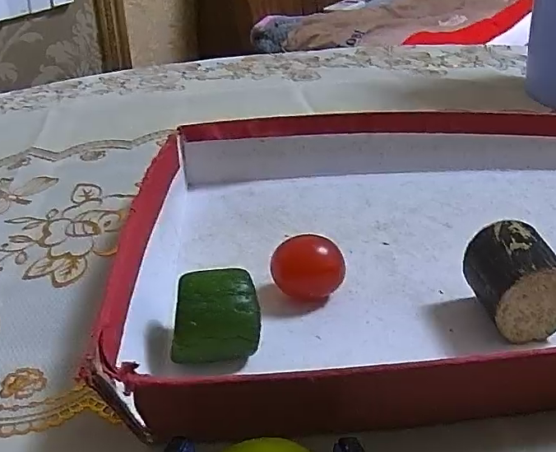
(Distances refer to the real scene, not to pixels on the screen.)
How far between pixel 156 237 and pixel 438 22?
1.195 meters

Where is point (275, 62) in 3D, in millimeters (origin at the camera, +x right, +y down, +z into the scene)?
(-2, -166, 610)

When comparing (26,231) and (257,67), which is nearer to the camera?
(26,231)

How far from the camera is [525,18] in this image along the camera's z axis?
1629 millimetres

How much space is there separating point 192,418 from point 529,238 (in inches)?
5.33

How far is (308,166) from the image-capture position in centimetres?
33.4

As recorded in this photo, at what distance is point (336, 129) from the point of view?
0.329 metres

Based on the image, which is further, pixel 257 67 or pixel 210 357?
pixel 257 67

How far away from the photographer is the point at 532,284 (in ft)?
0.651

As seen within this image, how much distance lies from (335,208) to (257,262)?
5.9cm

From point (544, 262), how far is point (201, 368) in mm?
124

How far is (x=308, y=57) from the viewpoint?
622 millimetres

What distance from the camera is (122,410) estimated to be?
6.35 inches

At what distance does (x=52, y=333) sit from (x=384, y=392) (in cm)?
13.5

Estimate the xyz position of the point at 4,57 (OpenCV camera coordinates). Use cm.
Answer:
(-42.6, -27.7, 88.3)

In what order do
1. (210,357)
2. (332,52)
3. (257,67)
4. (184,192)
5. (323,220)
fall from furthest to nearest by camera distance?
(332,52) > (257,67) > (184,192) > (323,220) > (210,357)

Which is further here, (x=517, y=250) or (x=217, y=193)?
(x=217, y=193)

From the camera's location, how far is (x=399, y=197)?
31.4 cm

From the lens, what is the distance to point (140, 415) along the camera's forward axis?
16.2cm

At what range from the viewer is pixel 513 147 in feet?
1.107

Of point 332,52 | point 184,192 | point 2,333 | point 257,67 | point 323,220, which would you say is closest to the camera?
point 2,333

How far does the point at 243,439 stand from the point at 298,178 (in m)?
0.188

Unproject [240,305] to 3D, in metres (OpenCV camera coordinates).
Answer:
(-0.012, 0.026, 0.200)
